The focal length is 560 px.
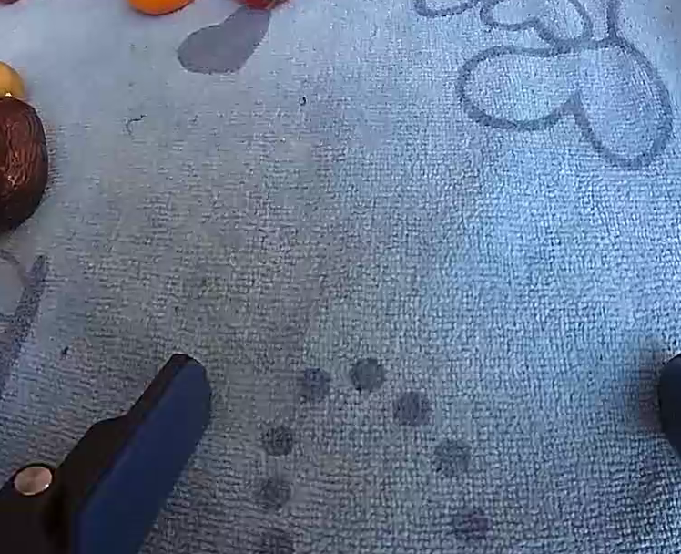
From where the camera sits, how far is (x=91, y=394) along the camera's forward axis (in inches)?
4.74

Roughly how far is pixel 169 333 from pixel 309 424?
0.129 ft

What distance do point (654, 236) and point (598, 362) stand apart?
0.115 feet

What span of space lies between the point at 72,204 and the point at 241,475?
0.09 m

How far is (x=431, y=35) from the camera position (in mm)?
157

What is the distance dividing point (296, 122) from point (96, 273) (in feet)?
0.22

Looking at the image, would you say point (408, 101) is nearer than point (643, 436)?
No

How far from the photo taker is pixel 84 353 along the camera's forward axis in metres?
0.13

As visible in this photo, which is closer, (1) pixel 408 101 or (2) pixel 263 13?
(1) pixel 408 101

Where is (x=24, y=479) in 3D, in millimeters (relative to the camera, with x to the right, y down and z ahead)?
(-50, 33, 73)

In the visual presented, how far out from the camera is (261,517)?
0.336ft

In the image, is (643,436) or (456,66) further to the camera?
(456,66)

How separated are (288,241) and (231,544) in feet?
0.23

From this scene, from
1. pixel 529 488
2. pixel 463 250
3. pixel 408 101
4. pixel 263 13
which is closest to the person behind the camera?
pixel 529 488

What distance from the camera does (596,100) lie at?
0.14 meters

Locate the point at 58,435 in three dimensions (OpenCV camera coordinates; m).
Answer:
(-0.067, 0.038, 0.117)

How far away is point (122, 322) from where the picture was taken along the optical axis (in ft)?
0.42

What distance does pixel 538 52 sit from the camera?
0.15 m

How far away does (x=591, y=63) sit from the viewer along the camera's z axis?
142 millimetres

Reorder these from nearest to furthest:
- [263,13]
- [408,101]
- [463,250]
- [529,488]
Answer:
[529,488]
[463,250]
[408,101]
[263,13]

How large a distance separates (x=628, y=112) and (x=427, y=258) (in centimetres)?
7.1

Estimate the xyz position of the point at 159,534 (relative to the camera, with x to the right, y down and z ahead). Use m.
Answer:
(-0.038, 0.053, 0.103)

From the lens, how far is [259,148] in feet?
0.48
